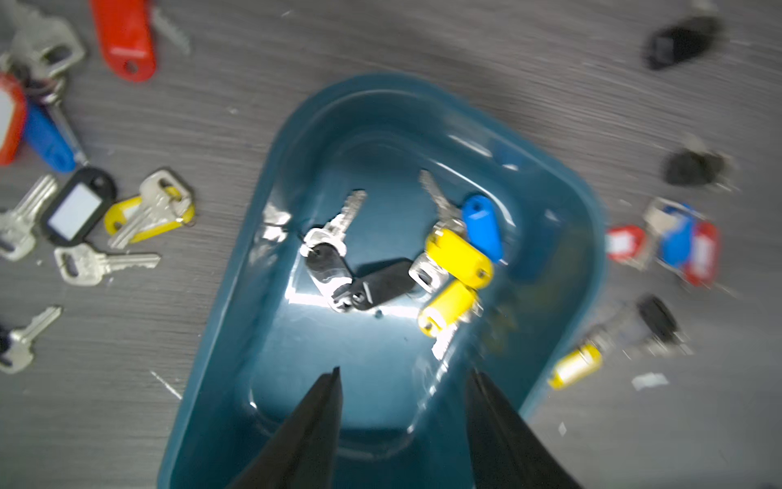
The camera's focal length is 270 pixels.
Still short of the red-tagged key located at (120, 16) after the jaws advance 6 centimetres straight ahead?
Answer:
Yes.
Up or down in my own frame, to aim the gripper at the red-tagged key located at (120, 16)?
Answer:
Up.
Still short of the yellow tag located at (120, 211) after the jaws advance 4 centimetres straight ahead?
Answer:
Yes.
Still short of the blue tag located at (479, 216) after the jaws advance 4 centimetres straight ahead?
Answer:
Yes.
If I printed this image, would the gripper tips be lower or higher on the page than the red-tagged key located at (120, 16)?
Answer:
Lower.
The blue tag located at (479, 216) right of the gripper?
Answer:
Yes.
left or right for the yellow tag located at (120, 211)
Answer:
Left.
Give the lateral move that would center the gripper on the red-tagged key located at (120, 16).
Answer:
0.135 metres left.
